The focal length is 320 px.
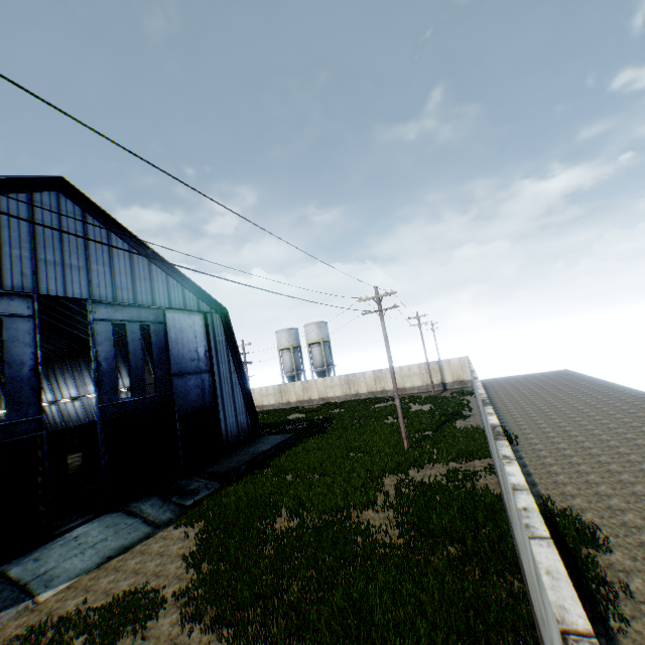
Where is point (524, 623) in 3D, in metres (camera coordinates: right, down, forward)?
(3.99, 5.95, 6.38)

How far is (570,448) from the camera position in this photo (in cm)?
1538

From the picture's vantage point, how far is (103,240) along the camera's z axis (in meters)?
18.3

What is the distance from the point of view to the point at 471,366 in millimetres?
24688

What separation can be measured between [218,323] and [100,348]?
960 cm

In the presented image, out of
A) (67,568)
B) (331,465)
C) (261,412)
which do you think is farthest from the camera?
(261,412)

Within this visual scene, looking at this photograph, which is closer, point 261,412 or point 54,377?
point 54,377

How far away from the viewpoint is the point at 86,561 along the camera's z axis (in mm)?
12117

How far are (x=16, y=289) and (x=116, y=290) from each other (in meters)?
4.57

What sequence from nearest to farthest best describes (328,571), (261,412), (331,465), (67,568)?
(328,571)
(67,568)
(331,465)
(261,412)

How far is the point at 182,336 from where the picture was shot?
22172 millimetres

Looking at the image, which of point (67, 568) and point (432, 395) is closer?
point (67, 568)

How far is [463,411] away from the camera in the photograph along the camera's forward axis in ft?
88.5

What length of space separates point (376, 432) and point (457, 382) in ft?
68.4

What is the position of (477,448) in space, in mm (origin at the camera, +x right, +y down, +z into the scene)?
(8155, 6667, 17000)

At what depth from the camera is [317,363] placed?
53594mm

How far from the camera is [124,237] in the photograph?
19.6 m

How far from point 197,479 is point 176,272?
13565 mm

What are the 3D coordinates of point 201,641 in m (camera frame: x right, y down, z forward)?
(-2.89, 7.60, 7.68)

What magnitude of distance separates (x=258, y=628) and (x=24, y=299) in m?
15.8

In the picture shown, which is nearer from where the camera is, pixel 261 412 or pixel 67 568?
pixel 67 568

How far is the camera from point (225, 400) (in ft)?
81.0

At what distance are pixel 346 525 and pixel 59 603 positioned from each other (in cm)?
933
